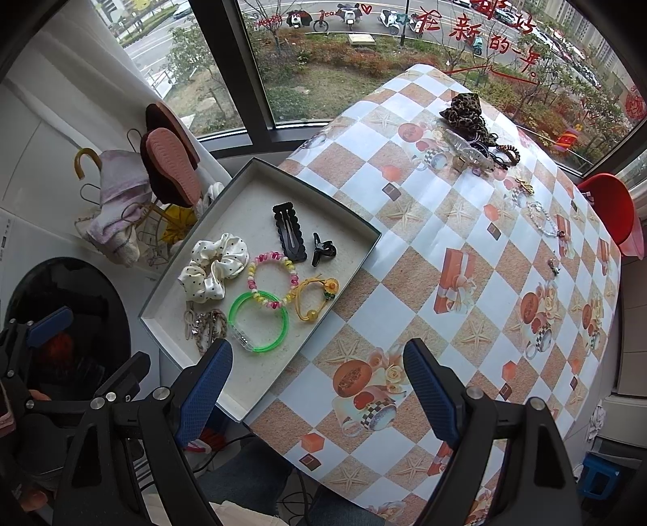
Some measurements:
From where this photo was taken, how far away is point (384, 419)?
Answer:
Roughly 27.8 centimetres
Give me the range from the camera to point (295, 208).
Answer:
Roughly 33.5 centimetres
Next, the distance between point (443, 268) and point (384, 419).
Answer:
Roughly 21.8 centimetres
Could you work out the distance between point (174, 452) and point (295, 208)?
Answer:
Roughly 32.1 centimetres
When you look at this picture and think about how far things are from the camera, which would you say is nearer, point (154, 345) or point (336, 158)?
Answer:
Point (336, 158)
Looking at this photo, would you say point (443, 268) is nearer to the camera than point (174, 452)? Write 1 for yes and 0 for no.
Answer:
0
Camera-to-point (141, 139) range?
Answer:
Roughly 35.4 centimetres
